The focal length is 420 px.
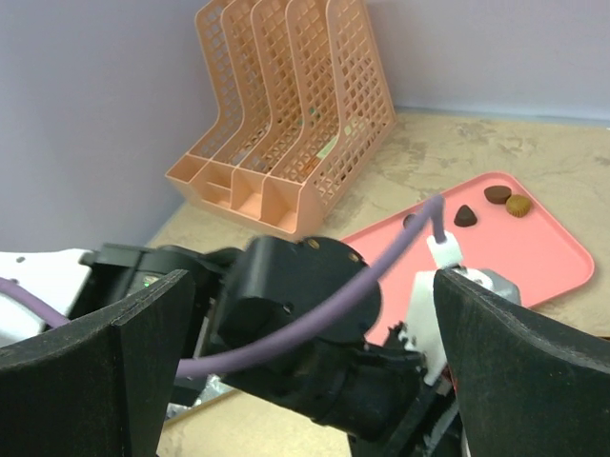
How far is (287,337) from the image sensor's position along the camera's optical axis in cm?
17.9

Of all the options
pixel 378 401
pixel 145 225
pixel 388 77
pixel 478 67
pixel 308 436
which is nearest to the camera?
pixel 378 401

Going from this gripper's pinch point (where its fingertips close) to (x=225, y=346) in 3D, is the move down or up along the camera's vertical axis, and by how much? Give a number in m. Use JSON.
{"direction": "down", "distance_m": 0.039}

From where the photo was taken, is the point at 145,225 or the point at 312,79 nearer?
the point at 312,79

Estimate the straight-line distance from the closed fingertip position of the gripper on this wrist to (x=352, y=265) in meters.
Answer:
0.056

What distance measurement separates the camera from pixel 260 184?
72.0cm

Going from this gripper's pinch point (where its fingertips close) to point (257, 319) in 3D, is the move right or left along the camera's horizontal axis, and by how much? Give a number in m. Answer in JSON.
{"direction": "left", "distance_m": 0.024}

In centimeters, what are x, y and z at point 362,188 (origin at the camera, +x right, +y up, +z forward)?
(9.9, 6.9, 71.0)

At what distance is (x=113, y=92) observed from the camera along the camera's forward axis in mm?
778

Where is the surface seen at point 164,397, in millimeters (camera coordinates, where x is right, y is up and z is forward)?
(-41, -50, 121)

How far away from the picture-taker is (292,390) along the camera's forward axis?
0.750ft

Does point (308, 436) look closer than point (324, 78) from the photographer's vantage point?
Yes

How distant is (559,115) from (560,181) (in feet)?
0.503

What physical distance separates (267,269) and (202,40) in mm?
739

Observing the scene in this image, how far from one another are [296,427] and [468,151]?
489mm

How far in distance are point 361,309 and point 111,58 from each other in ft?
2.510

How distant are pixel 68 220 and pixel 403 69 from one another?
26.69 inches

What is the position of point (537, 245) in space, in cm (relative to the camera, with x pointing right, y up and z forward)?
(29.7, -2.1, 51.9)

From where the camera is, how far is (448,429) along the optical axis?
0.245 metres

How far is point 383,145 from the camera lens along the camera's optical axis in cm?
76.0

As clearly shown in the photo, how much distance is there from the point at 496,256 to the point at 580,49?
12.66 inches

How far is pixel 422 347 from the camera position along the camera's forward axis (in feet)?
0.836

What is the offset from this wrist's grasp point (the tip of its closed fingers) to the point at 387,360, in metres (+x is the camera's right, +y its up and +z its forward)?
(0.047, -0.062, 0.098)

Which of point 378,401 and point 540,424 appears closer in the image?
point 540,424

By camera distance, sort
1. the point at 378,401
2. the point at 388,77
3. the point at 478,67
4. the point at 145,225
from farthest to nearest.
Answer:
the point at 145,225
the point at 388,77
the point at 478,67
the point at 378,401

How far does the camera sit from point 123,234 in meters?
0.860

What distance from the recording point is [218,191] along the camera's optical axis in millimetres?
789
